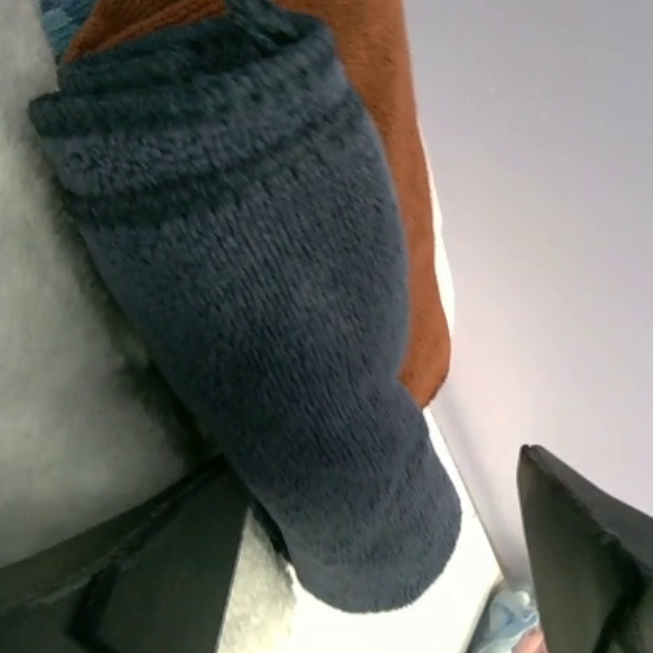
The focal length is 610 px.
the brown towel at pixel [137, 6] sideways distance from gripper:
1.7 inches left
